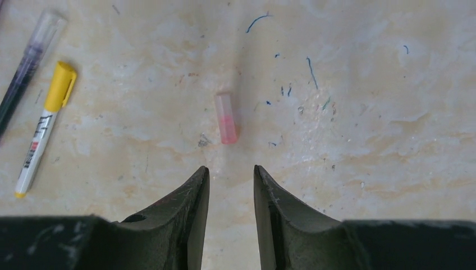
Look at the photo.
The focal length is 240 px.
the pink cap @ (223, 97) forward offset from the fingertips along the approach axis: 65 mm
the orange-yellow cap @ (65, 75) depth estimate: 187 mm
